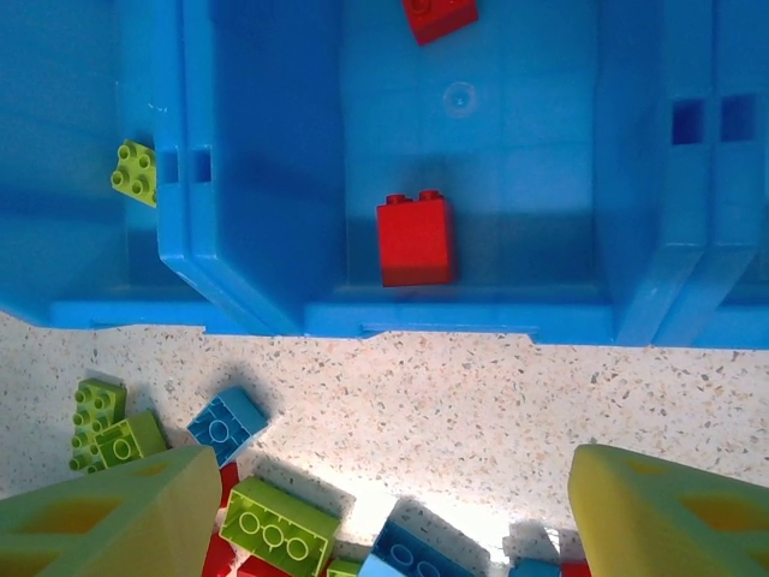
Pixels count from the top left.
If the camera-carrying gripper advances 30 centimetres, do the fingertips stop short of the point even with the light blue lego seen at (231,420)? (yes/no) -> No.
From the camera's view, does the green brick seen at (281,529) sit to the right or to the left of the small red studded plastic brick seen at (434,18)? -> Left.
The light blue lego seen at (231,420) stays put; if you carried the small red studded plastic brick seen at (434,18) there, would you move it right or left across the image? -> Left.
